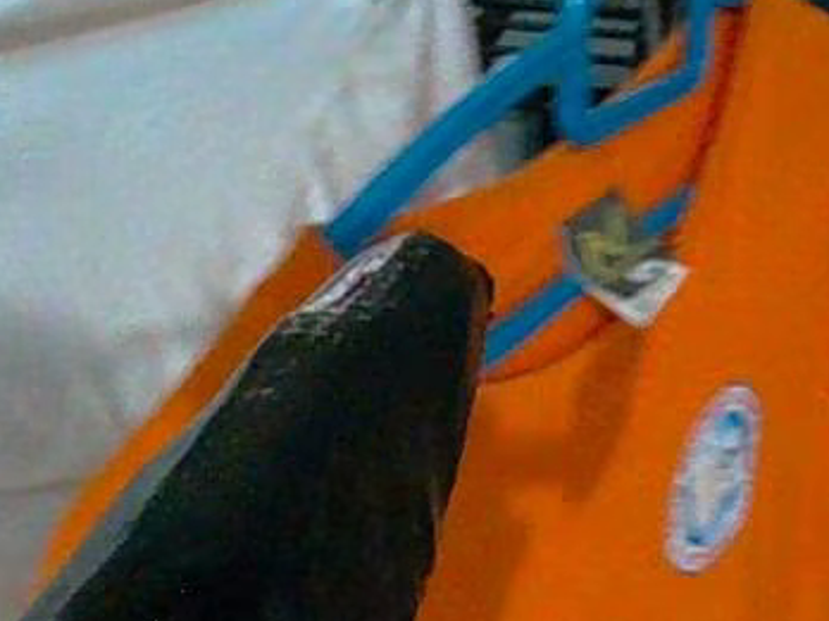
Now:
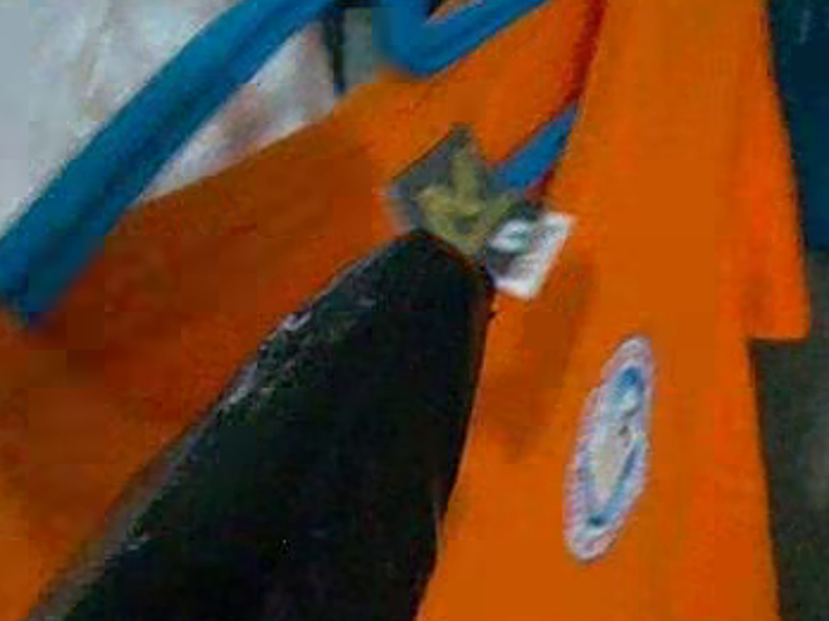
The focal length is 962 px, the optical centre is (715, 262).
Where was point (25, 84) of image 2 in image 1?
[277, 137]
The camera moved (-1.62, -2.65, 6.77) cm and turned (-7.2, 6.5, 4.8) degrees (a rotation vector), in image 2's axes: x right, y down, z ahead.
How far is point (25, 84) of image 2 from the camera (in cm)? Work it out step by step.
In image 1: (277, 137)
Lens distortion: small
With the camera's turn undone = (277, 137) rotated by (7.2, -6.5, -4.8) degrees = (110, 45)
Shift in x = 110 - 25 = 85 px
Pixels from centre = 110 - 715 = -605 px
Depth = (focal length · move right - pixels from centre · move ahead) / shift = (962 · (-1.62) - (-605) · 6.77) / 85 = (-1558.44 - (-4095.85)) / 85 = 2537.41 / 85 = 29.9 cm
